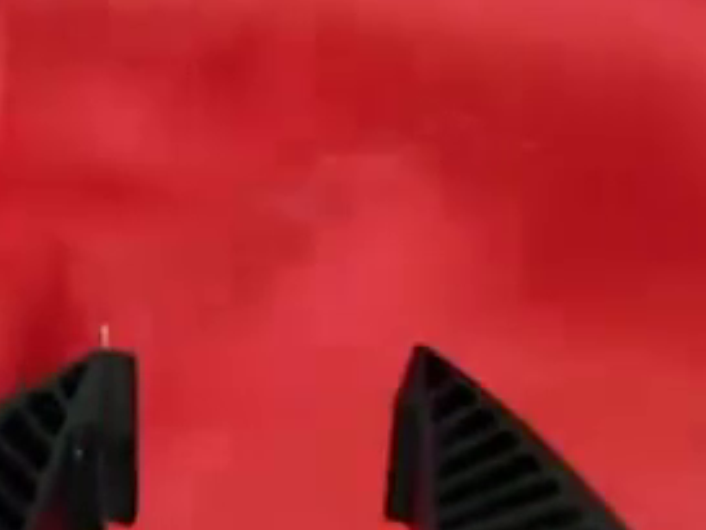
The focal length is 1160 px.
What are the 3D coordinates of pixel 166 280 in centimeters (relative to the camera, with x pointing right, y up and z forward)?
(-3.3, -0.3, 20.3)

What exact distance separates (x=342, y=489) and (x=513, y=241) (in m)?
0.056

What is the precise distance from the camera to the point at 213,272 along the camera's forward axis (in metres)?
0.204

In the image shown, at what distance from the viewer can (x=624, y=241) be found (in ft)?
0.690

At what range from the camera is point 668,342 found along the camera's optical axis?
0.218 metres

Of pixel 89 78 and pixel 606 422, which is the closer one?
pixel 89 78

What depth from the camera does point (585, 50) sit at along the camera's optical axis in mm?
192

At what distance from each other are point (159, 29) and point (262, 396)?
2.79 inches

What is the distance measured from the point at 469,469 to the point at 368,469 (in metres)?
0.113

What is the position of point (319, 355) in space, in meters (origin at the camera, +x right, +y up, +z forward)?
(-0.006, -0.016, 0.212)

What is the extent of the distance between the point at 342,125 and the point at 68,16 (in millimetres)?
49

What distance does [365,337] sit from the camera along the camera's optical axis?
0.212 meters

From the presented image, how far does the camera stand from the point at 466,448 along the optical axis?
0.372 feet

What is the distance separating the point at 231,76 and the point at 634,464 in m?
0.105

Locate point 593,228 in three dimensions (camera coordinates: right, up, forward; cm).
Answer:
(4.1, 0.6, 20.9)

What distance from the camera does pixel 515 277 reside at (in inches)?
8.34

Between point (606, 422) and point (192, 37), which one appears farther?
point (606, 422)

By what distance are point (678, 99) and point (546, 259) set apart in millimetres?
35

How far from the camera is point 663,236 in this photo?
0.210 m

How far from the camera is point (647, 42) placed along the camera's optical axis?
193 millimetres
